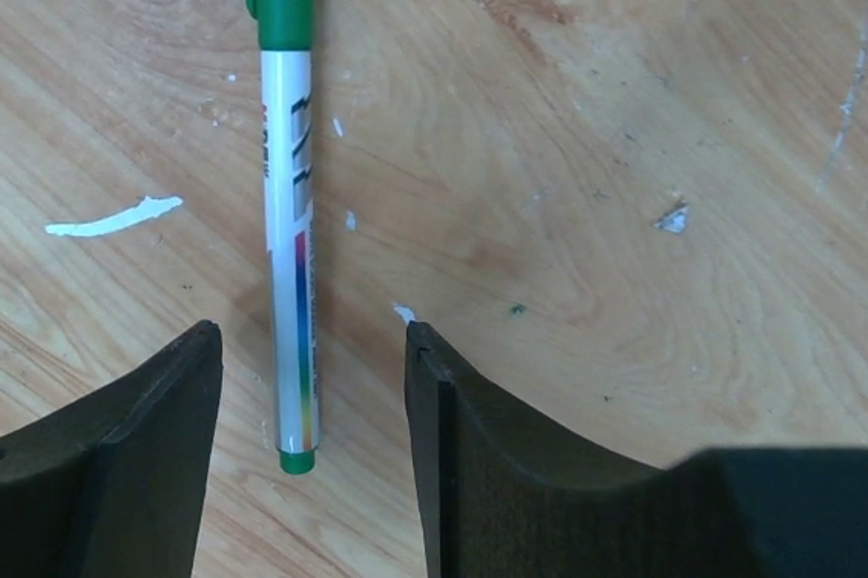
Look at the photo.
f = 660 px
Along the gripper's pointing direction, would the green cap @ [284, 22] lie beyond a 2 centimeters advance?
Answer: yes
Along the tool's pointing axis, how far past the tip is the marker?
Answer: 1.6 centimeters
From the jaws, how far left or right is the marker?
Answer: 0.4 centimeters left
